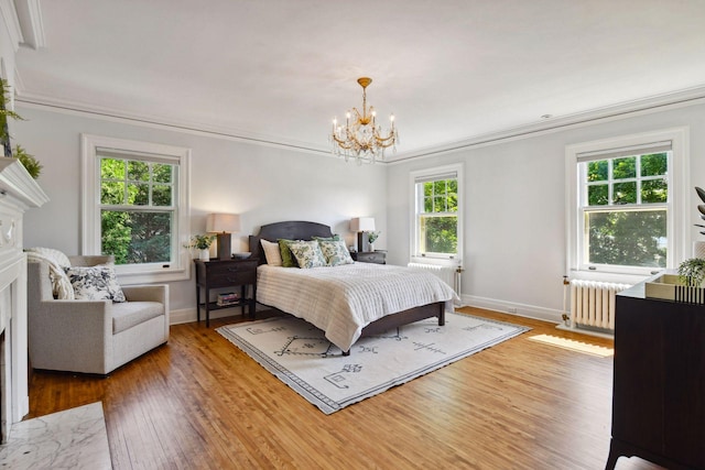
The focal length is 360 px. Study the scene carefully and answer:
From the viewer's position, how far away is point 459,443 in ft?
6.57

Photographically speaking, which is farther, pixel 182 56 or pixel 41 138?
pixel 41 138

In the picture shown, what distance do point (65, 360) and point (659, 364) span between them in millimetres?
3839

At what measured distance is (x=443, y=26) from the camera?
2350mm

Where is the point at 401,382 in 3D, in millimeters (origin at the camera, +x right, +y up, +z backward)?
(376, -1131, -2762)

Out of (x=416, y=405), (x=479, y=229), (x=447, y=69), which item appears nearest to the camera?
(x=416, y=405)

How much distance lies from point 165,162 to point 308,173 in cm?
201

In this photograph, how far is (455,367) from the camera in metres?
3.09

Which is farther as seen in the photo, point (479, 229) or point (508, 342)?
point (479, 229)

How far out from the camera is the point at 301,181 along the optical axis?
5496 mm

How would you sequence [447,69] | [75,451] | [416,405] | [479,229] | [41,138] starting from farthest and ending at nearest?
[479,229] > [41,138] > [447,69] > [416,405] > [75,451]

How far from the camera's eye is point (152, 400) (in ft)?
8.13

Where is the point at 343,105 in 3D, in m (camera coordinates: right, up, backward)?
(-0.10, 1.39, -3.85)

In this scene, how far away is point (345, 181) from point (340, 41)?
355cm

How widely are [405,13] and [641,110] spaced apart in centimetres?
313

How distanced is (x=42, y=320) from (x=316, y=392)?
221cm

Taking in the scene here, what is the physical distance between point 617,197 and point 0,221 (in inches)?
202

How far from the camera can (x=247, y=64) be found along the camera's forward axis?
289cm

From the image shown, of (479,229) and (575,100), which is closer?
(575,100)

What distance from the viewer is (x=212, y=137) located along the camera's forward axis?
465 centimetres

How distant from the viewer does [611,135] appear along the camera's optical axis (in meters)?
4.00

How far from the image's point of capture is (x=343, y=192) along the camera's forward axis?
6.00m

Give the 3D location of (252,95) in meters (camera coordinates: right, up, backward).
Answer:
(-0.99, 1.39, -3.57)
